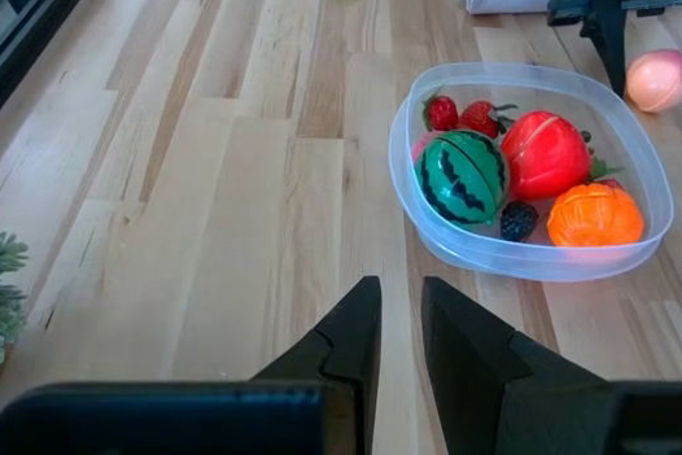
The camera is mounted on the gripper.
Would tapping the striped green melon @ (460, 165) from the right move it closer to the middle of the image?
Yes
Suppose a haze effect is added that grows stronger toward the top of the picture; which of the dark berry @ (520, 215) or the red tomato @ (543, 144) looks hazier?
The red tomato
